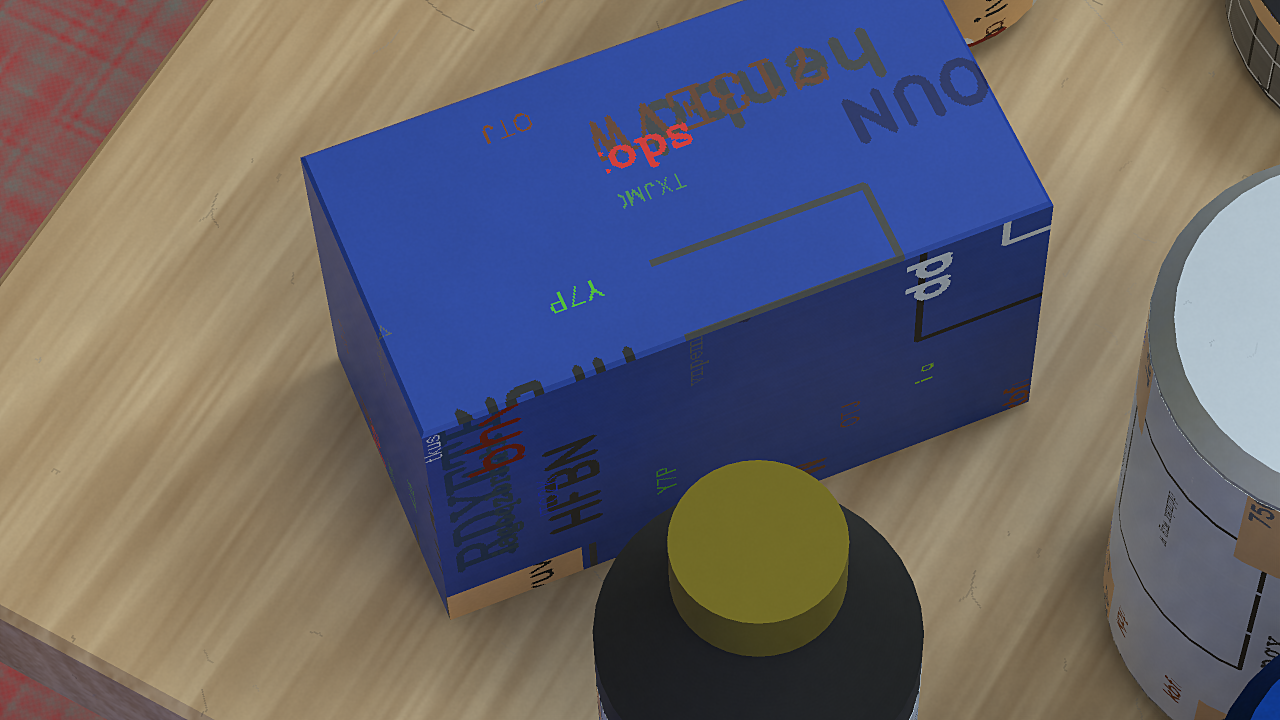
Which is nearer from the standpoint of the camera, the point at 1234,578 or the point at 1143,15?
the point at 1234,578

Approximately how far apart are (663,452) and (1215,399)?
0.123 meters

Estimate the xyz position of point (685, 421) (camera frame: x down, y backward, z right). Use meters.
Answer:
(0.012, -0.747, 0.009)

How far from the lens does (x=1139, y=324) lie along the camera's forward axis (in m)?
0.808

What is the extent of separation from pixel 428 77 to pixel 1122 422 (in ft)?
0.539

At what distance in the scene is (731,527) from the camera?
65.8 centimetres

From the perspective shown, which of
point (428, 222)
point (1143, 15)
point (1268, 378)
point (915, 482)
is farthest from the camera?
point (1143, 15)

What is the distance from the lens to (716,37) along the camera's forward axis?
0.751 m

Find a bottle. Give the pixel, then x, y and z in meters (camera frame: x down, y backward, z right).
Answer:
[758,609], at (0.041, -0.651, 0.019)

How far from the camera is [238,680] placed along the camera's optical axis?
77.5cm

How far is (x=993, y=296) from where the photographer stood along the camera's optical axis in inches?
29.67

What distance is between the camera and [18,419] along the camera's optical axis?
0.804 metres

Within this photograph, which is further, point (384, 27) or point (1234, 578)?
point (384, 27)

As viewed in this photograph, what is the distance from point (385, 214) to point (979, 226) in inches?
4.30

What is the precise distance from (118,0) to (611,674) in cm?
102.0

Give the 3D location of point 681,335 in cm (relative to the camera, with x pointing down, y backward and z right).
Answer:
(-0.4, -72.0, 0.7)

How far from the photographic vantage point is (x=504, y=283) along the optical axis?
0.726 m

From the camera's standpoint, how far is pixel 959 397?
0.785m
